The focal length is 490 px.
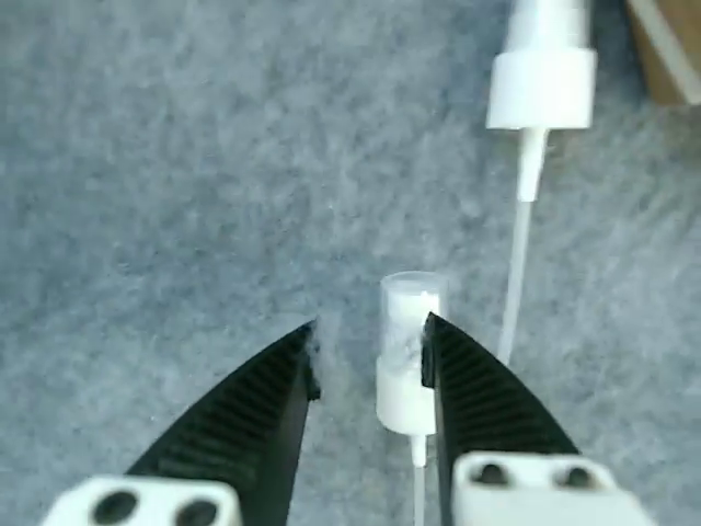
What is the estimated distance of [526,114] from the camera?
0.112 meters

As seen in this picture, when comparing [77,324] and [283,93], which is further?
[77,324]

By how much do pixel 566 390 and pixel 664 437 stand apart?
0.111 feet

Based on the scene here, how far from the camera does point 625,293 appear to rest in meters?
0.140

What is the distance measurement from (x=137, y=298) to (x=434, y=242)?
0.308 ft

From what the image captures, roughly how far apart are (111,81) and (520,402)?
5.17 inches

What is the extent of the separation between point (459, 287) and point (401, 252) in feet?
0.065

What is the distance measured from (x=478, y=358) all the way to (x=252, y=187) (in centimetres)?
7.7

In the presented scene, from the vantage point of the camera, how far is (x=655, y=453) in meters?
0.153

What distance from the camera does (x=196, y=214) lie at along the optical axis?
0.146 meters

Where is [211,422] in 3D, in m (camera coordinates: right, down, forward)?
(-0.027, 0.031, 0.096)

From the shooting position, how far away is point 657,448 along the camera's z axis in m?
0.153

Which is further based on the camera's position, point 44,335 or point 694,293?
point 44,335

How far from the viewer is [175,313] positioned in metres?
0.157

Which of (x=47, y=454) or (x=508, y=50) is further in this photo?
(x=47, y=454)

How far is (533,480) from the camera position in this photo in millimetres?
75

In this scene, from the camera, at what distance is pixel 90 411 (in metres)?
0.172

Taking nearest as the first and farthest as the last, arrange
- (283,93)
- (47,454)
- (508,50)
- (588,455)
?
(508,50), (283,93), (588,455), (47,454)

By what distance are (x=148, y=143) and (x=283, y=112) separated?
4.0 cm

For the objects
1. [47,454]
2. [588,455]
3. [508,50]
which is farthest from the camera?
[47,454]

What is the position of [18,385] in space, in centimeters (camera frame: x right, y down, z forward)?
(-11.5, 4.2, 17.2)

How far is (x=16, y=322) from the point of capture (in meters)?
0.164

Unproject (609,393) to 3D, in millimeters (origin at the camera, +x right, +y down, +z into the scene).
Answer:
(78, 39, 149)
